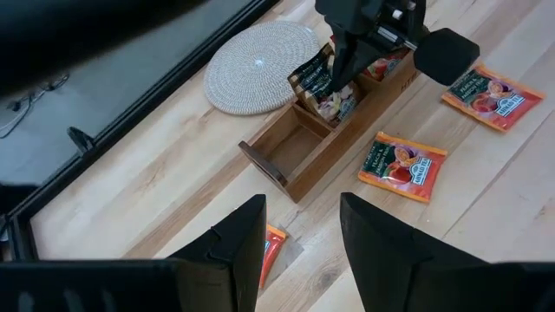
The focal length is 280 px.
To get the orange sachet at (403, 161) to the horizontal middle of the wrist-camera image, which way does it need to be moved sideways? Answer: left
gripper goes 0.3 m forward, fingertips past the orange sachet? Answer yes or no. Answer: yes
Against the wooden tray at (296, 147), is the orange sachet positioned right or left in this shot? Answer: right
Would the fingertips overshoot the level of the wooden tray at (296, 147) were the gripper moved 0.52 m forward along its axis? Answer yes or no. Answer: yes
